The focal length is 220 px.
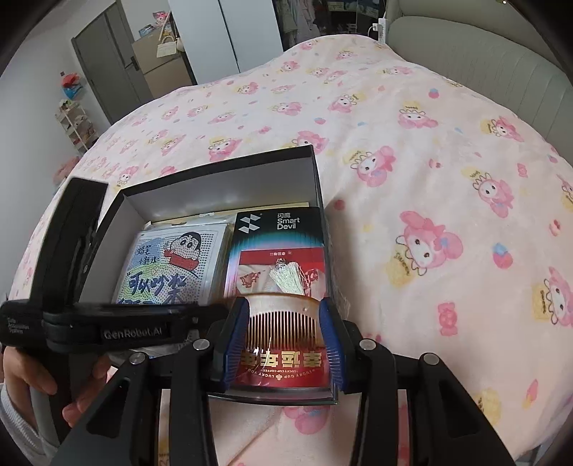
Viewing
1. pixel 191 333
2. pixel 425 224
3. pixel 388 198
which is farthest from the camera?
pixel 388 198

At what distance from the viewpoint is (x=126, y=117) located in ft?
2.816

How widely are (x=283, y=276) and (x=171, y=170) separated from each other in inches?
15.17

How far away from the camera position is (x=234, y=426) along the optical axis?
0.162 meters

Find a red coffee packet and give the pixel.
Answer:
(283, 365)

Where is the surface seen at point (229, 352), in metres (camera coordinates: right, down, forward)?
(-0.020, 0.040, 0.074)

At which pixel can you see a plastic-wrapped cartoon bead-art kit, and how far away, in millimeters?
(168, 267), 246 millimeters

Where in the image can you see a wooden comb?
[277, 313]

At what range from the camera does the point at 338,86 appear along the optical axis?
0.465m

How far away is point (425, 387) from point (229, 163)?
0.265 m

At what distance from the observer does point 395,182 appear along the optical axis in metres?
0.261

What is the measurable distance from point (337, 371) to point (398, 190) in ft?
0.828

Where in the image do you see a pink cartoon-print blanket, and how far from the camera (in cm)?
[429, 150], 26.5 cm

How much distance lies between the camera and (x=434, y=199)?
22.3cm

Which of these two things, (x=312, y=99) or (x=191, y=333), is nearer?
(x=191, y=333)

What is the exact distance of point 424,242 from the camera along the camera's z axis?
204 mm

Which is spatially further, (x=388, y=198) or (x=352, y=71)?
(x=352, y=71)

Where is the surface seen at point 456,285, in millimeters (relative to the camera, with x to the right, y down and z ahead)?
(164, 38, 160)

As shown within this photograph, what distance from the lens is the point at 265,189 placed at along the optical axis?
27.2cm

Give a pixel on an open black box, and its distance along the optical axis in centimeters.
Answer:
(222,168), 24.7 centimeters

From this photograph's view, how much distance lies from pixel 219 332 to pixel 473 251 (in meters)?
0.240

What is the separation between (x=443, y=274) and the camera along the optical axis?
0.572 ft
